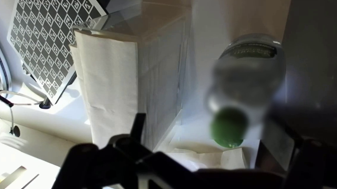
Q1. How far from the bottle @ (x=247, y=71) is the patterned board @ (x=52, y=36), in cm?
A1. 37.0 cm.

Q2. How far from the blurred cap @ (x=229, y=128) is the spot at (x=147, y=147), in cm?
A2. 20.8 cm.

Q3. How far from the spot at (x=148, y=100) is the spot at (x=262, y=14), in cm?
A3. 21.7 cm.

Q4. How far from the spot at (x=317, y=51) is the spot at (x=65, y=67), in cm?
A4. 44.8 cm.

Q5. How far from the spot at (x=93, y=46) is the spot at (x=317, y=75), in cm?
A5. 35.4 cm.

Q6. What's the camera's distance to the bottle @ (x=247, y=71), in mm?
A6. 236 mm.

